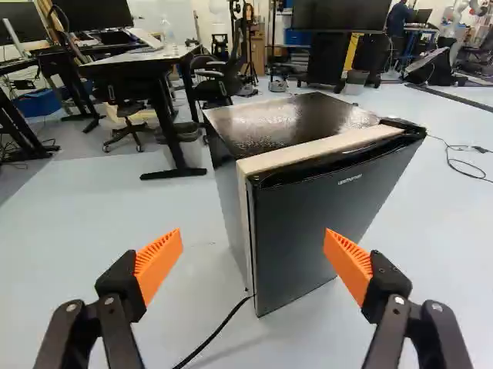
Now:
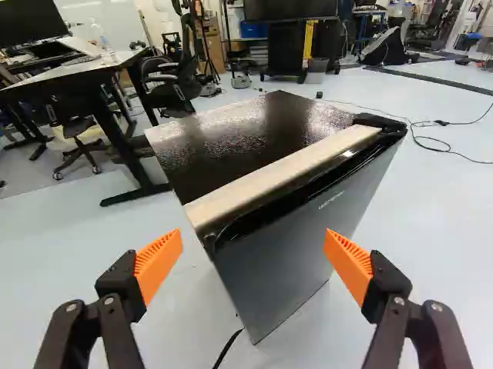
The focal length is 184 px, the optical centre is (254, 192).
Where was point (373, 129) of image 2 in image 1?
[396, 129]
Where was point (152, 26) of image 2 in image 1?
[204, 26]
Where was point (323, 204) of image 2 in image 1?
[343, 181]
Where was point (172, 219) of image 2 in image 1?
[199, 200]
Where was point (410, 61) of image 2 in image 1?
[456, 84]
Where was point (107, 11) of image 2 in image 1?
[166, 9]
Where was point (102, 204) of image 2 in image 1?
[141, 178]
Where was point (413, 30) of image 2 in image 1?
[465, 52]
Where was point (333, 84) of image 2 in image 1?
[371, 97]
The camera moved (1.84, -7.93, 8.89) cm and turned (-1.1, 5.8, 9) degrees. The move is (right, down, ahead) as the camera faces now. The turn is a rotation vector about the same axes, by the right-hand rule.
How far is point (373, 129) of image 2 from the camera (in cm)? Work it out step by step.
Match in image 1: (396, 129)
Lens distortion: small
Corrected for the turn = (396, 129) rotated by (1.1, -5.8, -9) degrees = (358, 110)
Shift in y = 110 − 129 = -19 px
Pixels from centre = 110 − 192 = -82 px
Depth = (focal length × move down − pixels from centre × move ahead) / shift = (184 × (-7.93) − (-82) × 8.89) / (-19) = (-1459.12 − (-728.98)) / (-19) = -730.14 / (-19) = 38.4 cm
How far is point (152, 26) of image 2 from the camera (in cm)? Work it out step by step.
Match in image 1: (204, 26)
Lens distortion: small
Corrected for the turn = (204, 26) rotated by (1.1, -5.8, -9) degrees = (155, 24)
Shift in x = 155 − 152 = 3 px, too small to triangulate
Depth by eye ≈ 377.8 cm
